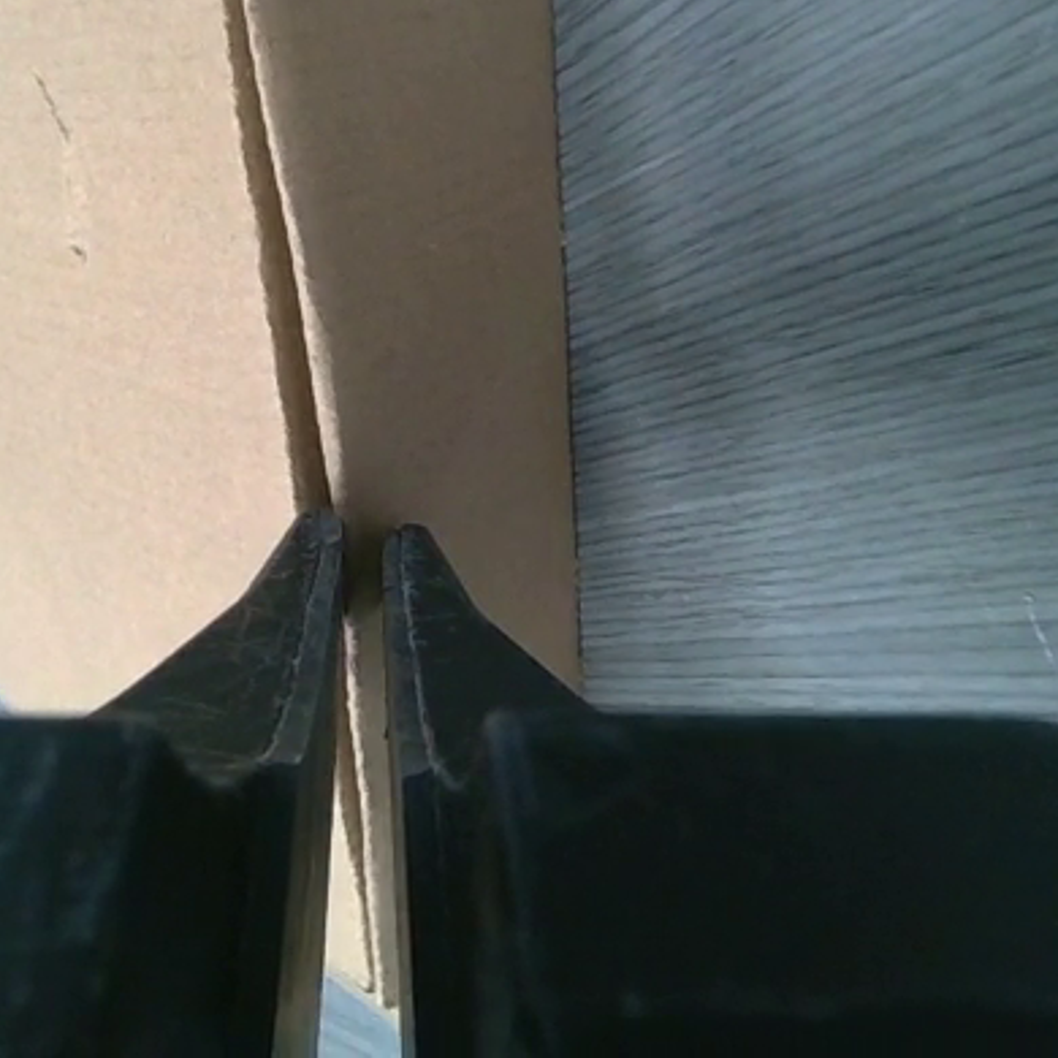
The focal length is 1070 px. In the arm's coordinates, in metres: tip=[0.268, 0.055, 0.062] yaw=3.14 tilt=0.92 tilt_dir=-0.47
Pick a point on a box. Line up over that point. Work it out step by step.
Box: at (128, 196)
Spot straight below the gripper: (481, 476)
Gap right in the picture ≈ -0.038 m
Gap up in the picture ≈ 0.042 m
Picture right, in the arm's axes = (cos(yaw), sin(yaw)) = (cos(3.14), sin(3.14)) = (-1.000, 0.002)
Picture up, in the arm's axes = (-sin(yaw), cos(yaw)) = (-0.002, -1.000)
Move = gap right * picture right + gap up * picture up = -0.038 * (-1.000, 0.002) + 0.042 * (-0.002, -1.000) = (0.038, -0.042) m
Goal = tip + move = (0.268, 0.055) + (0.038, -0.042) = (0.306, 0.013) m
Length of the move = sqrt(0.038^2 + (-0.042)^2) = 0.057 m
Lined up already (within 0.02 m)? 0.057 >= 0.02, so no
